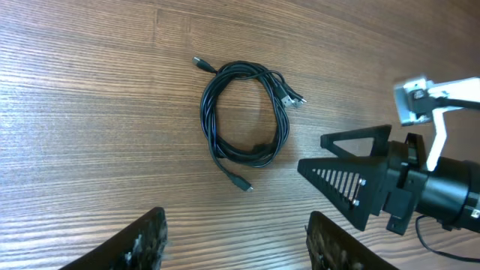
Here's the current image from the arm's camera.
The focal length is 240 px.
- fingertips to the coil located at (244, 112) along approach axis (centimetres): 22.4
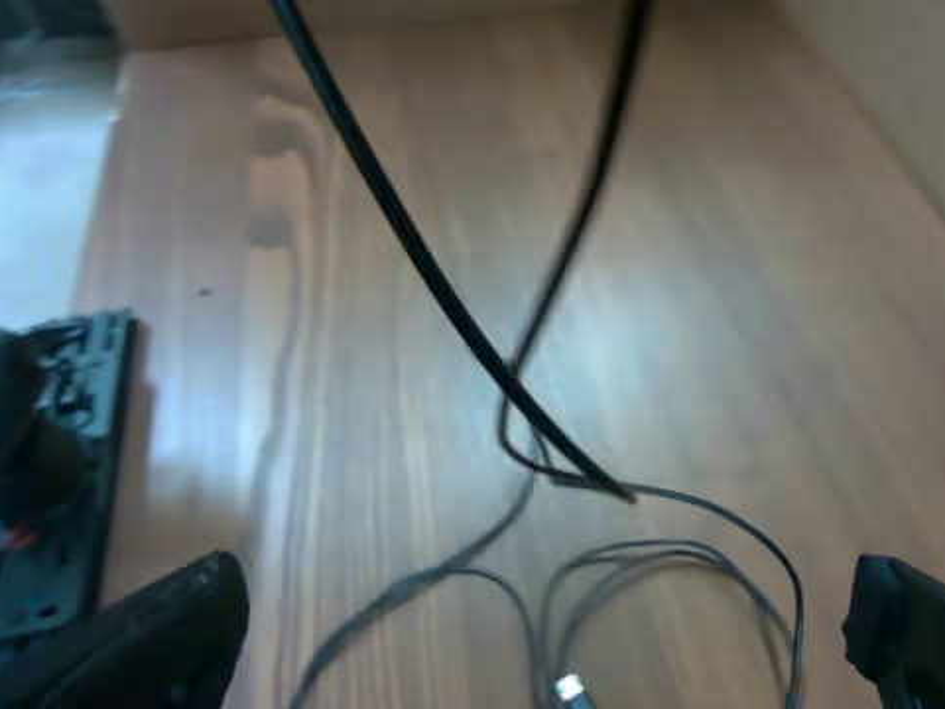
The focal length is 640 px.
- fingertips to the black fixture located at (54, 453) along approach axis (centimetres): 25.8
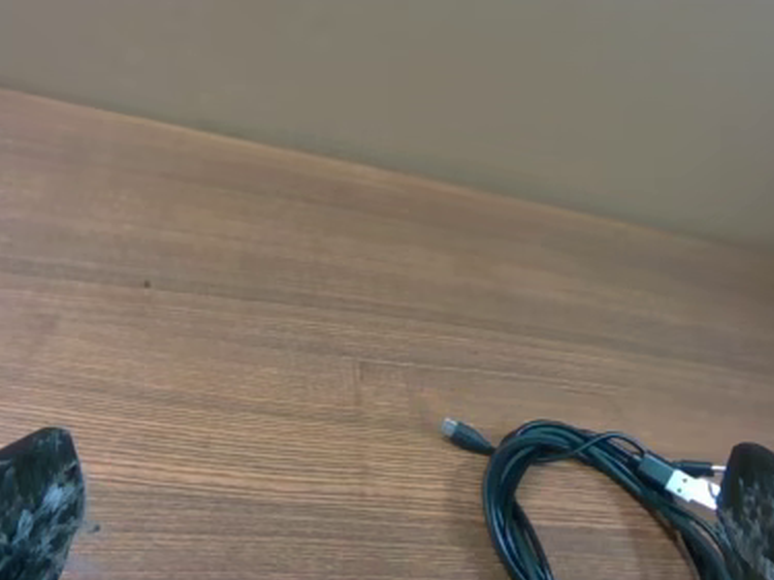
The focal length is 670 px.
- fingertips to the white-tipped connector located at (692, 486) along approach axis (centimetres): 19.8
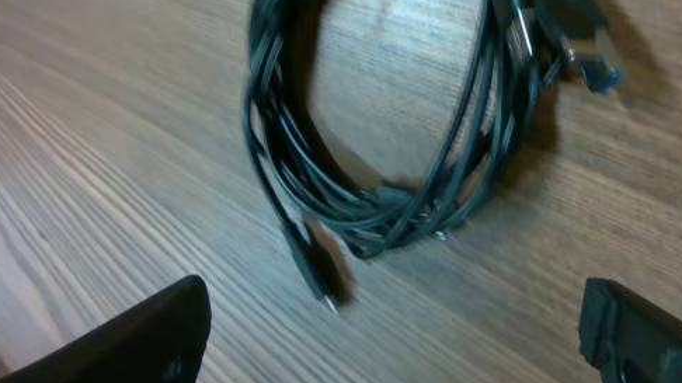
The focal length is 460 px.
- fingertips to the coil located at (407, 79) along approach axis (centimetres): 8.7
